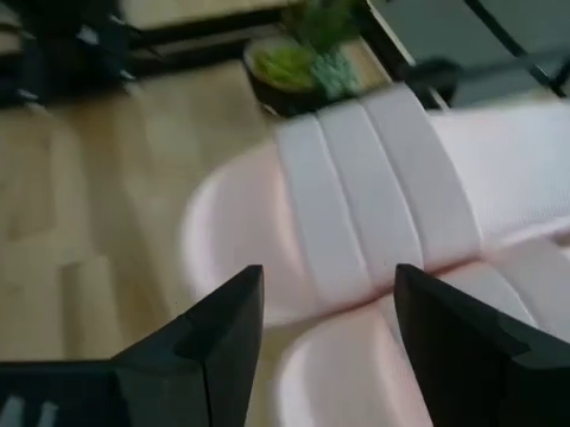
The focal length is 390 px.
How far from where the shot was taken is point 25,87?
16.70 inches

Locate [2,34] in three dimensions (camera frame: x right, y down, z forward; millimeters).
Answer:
(-355, -225, 493)

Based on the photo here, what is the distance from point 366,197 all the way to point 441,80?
336 millimetres

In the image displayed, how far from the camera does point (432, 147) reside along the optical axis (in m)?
0.18

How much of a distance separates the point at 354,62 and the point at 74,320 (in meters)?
0.42

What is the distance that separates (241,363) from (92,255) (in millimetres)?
326

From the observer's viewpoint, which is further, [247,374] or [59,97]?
[59,97]

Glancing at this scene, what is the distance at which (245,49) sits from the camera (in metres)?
0.49

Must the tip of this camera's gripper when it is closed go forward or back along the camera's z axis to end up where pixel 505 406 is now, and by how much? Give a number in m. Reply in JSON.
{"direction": "back", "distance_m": 0.050}

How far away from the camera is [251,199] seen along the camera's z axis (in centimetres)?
18.8

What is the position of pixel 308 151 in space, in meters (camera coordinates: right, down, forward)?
(0.012, -0.033, 0.201)

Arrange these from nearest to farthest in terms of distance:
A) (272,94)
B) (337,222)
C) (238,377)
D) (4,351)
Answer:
1. (238,377)
2. (337,222)
3. (4,351)
4. (272,94)

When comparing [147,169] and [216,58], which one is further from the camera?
[216,58]

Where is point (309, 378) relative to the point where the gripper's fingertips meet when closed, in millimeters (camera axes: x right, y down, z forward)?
(-5, 48, 45)

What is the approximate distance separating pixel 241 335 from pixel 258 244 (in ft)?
0.33

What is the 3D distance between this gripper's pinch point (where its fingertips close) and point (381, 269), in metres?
0.07

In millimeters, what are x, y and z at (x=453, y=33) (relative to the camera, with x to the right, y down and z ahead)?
(880, -942, 1973)

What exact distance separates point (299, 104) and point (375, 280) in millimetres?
290

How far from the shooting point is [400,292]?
99 mm

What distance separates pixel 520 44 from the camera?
6.334 ft

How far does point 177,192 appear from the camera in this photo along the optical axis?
0.39 metres

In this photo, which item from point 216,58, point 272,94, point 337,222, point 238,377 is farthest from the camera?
point 216,58

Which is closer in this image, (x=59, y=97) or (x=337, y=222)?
(x=337, y=222)

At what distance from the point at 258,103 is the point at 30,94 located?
0.25 meters

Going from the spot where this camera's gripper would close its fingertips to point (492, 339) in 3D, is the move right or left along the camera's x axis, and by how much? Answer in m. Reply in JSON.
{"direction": "right", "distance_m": 0.020}

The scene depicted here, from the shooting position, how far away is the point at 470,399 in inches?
2.67

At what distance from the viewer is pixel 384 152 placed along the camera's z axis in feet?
0.61
